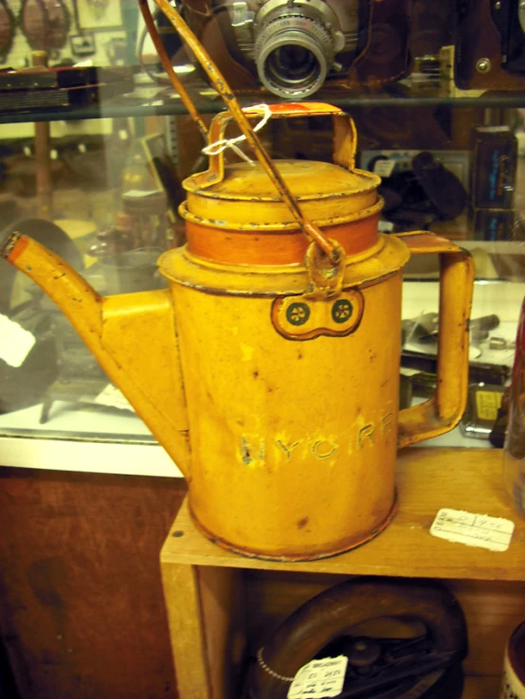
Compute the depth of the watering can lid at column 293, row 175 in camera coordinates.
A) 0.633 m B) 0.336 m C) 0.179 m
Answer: A
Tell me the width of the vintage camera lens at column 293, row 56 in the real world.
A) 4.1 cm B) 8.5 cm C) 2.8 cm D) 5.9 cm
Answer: D
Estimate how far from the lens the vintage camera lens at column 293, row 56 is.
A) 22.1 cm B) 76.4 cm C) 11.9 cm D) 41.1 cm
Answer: B
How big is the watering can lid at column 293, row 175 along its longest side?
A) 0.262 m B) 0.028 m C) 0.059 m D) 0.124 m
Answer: D
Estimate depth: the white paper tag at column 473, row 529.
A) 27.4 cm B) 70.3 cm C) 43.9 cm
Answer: B
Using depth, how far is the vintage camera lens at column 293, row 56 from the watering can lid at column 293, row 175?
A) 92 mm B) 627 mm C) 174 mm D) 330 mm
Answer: C
